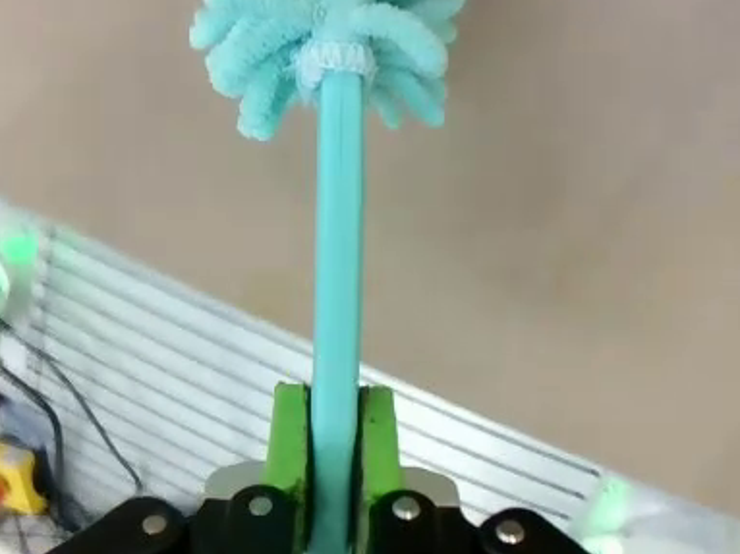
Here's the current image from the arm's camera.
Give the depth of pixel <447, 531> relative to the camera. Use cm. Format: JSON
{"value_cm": 10.2}
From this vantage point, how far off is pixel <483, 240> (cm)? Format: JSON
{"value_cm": 39.7}
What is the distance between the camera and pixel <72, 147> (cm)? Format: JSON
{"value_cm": 44.7}
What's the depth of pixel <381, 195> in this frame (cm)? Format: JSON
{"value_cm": 40.3}
